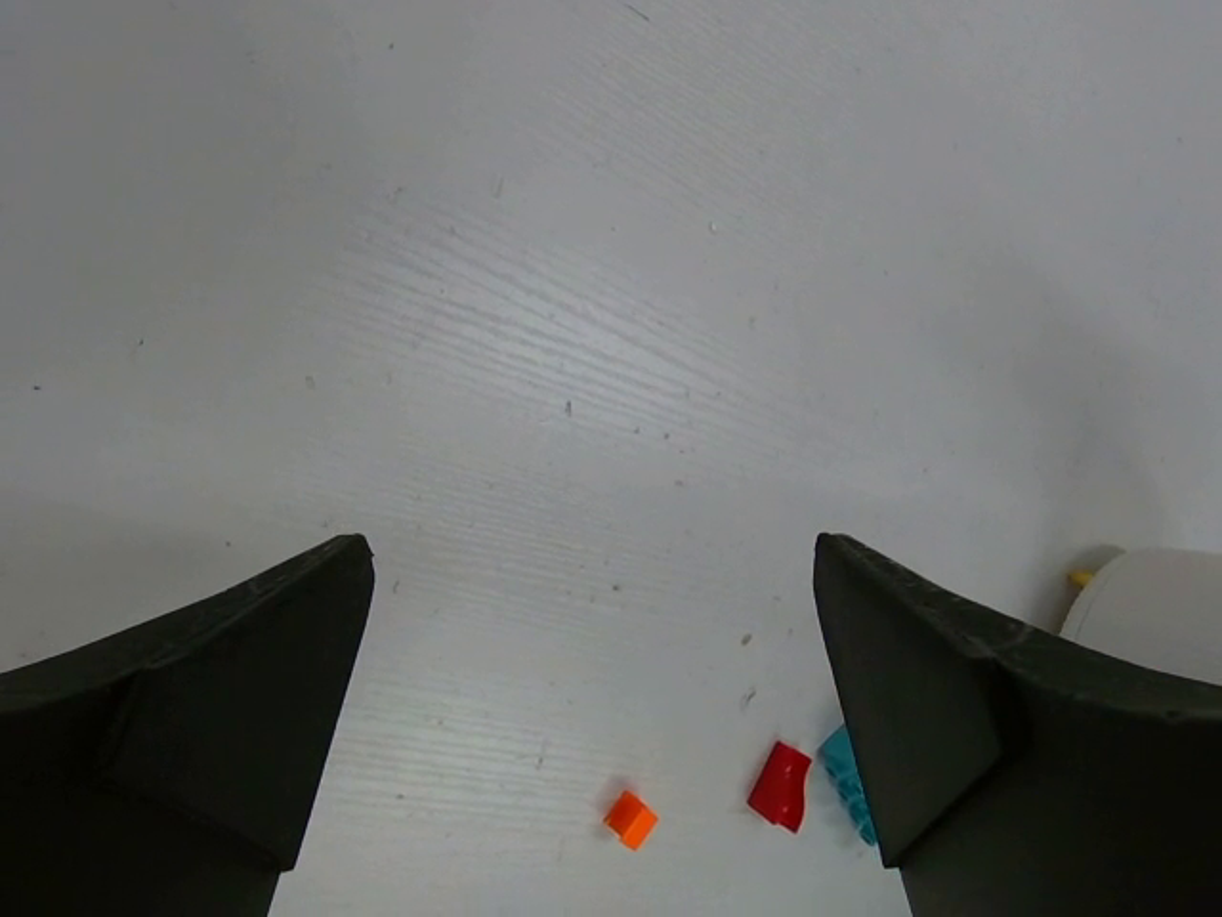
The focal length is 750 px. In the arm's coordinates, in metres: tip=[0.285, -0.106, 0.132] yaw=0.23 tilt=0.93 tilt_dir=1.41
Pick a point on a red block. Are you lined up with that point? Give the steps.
Red block: pixel (778, 797)
Where the gripper would land, going straight down: (438, 498)
Offset right in the image ≈ 0.146 m
Offset up in the image ≈ -0.140 m
Image right, in the arm's axes = (cos(yaw), sin(yaw)) = (cos(0.23), sin(0.23)) = (0.974, 0.228)
Image up, in the arm's axes = (-sin(yaw), cos(yaw)) = (-0.228, 0.974)
Move = offset right × image right + offset up × image up = 0.146 × (0.974, 0.228) + (-0.140) × (-0.228, 0.974) = (0.174, -0.103) m
Goal = tip + move = (0.285, -0.106) + (0.174, -0.103) = (0.459, -0.209) m
Length of the move = √(0.174² + (-0.103)²) = 0.202 m
Lined up (within 0.02 m)? 0.202 ≥ 0.02, so no
